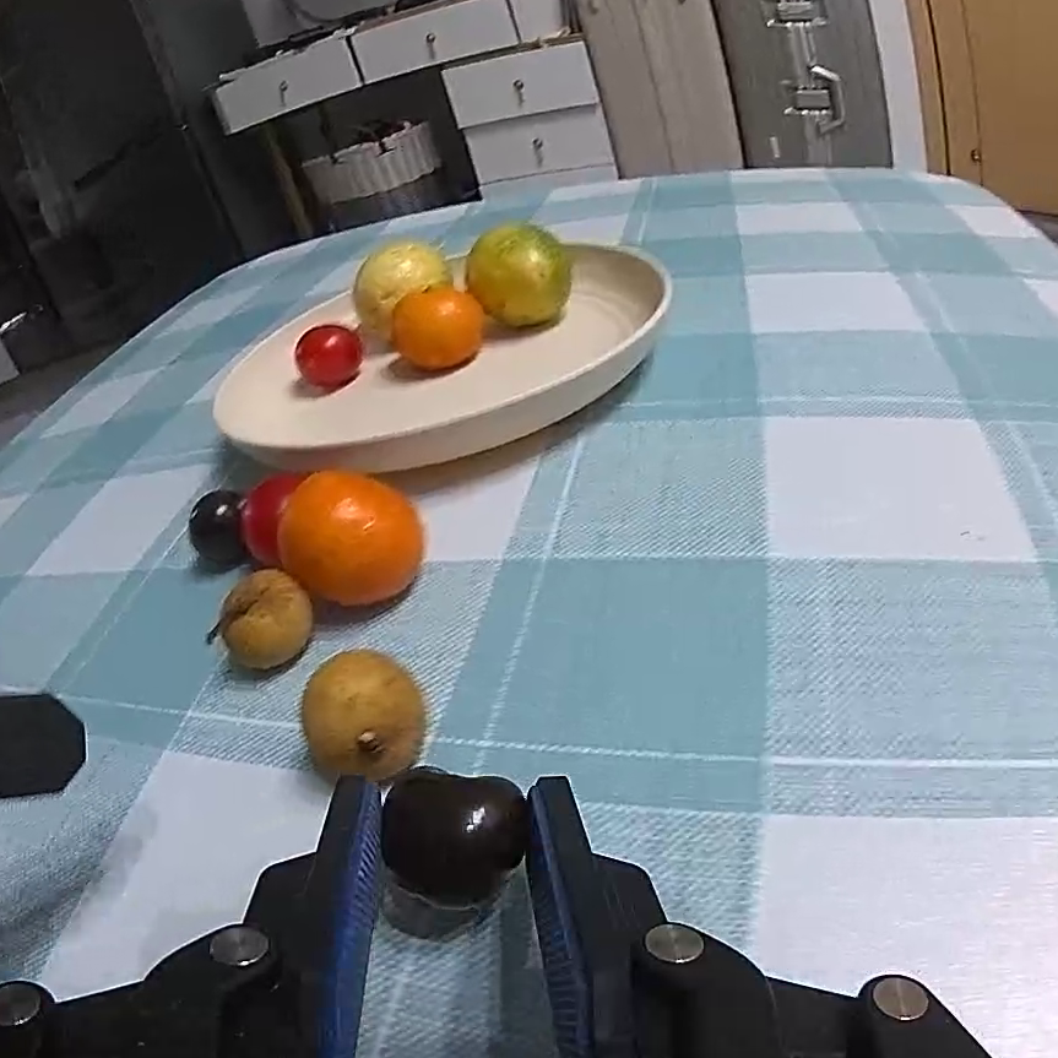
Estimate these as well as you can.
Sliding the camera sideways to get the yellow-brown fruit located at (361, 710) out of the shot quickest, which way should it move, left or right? Right
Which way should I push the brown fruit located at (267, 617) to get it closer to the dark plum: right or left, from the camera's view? Right
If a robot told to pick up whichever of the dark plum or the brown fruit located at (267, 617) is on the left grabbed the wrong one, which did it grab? The dark plum
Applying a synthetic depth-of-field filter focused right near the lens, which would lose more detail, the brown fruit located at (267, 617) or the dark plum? The brown fruit
